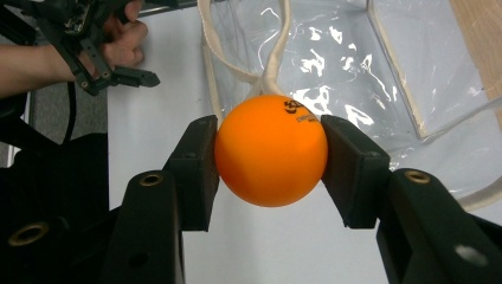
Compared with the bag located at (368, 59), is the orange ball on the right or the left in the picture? left
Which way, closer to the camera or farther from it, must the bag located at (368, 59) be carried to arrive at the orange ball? closer
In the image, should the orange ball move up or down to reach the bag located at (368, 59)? up
